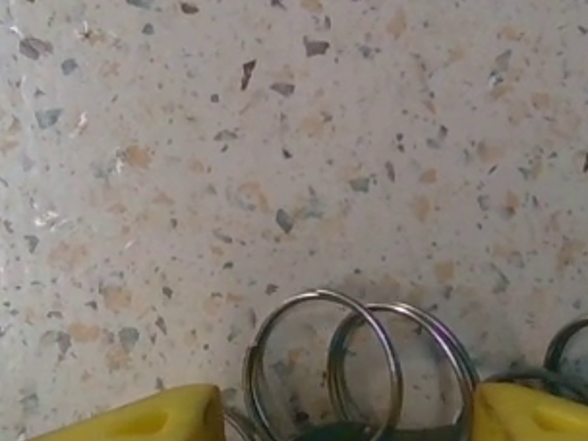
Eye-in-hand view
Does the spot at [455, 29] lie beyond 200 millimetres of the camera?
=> no
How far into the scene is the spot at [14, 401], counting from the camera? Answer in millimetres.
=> ~113 millimetres
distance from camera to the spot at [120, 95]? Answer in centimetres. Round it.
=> ~11 centimetres
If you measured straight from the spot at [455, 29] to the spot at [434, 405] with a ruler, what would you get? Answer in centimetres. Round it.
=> ~5 centimetres
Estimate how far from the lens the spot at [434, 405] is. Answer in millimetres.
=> ~108 millimetres
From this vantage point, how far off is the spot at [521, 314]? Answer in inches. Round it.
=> ~4 inches
